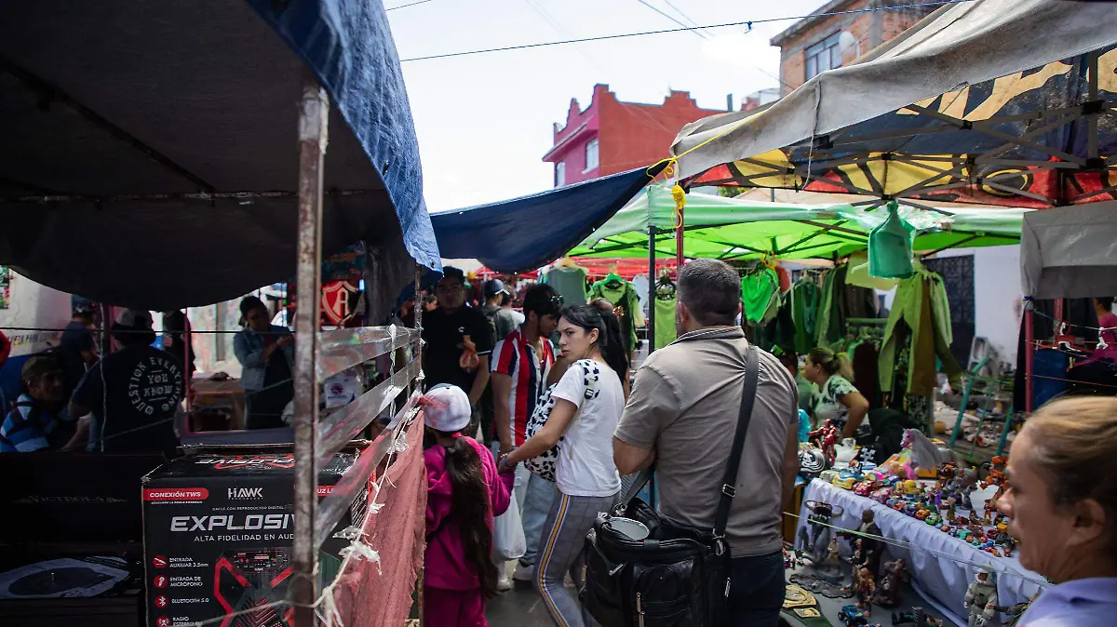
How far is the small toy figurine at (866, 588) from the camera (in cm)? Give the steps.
Edges: (866, 567), (863, 614)
Actual size ≈ 29.2 cm
Size in pixels = √((866 - 863)² + (614 - 567)²) = 47 px
Focal length ≈ 630 px
Depth = focal length · actual size / size in pixels = 630 · 29.2 / 47 = 391.4 cm
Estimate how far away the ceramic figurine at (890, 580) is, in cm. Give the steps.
Edges: (900, 558), (884, 607)
Actual size ≈ 30.9 cm
Size in pixels = √((900 - 884)² + (607 - 558)²) = 52 px
Depth = focal length · actual size / size in pixels = 630 · 30.9 / 52 = 374.4 cm
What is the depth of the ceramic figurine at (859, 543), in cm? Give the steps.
Edges: (870, 508), (875, 576)
Actual size ≈ 43.0 cm
Size in pixels = √((875 - 870)² + (576 - 508)²) = 68 px
Depth = focal length · actual size / size in pixels = 630 · 43.0 / 68 = 398.4 cm
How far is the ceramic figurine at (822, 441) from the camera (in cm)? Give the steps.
Edges: (831, 420), (831, 465)
Actual size ≈ 37.2 cm
Size in pixels = 465 - 420 = 45 px
Depth = focal length · actual size / size in pixels = 630 · 37.2 / 45 = 520.8 cm
